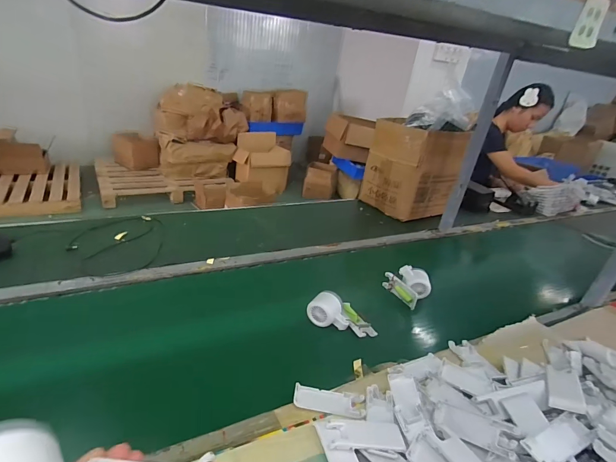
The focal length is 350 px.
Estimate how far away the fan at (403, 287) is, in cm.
83.0
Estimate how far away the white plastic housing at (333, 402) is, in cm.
53.6
